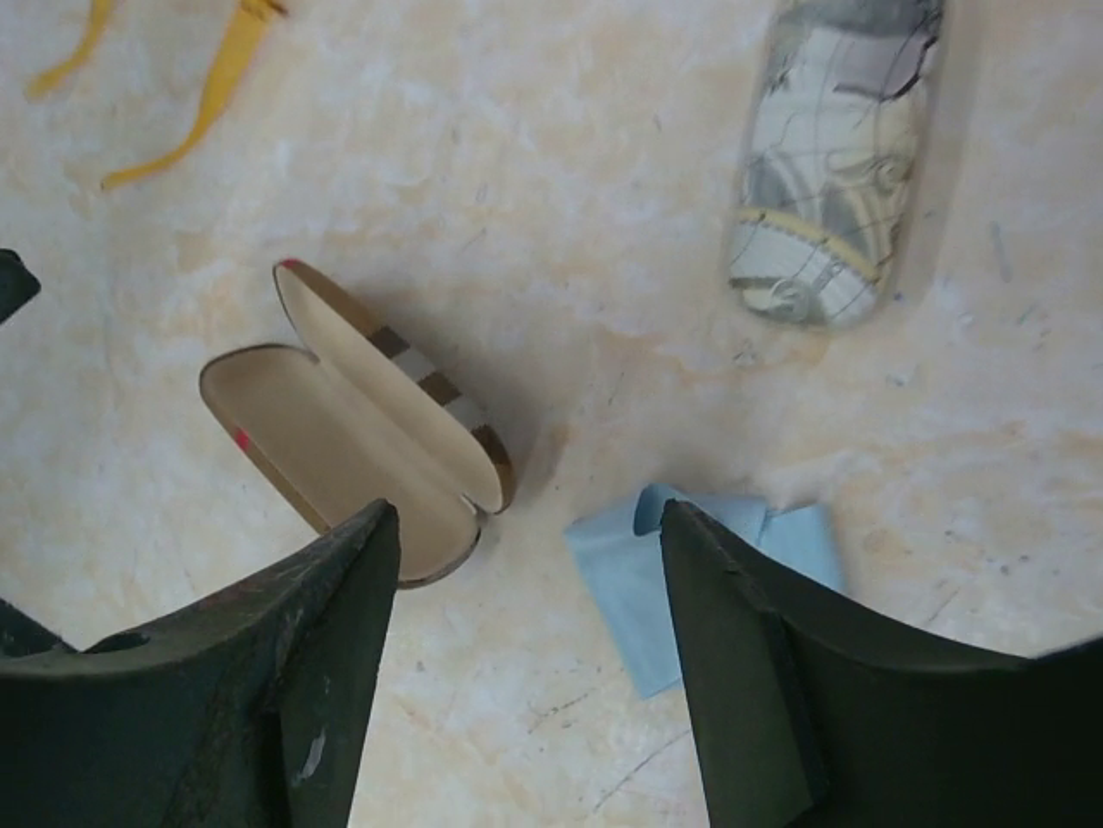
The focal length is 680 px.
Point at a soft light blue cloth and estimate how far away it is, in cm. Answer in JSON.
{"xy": [614, 544], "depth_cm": 26.6}
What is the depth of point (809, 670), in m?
0.07
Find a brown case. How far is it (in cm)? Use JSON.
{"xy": [350, 421], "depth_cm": 34.6}
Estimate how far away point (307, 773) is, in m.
0.09
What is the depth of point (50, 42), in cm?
47.5
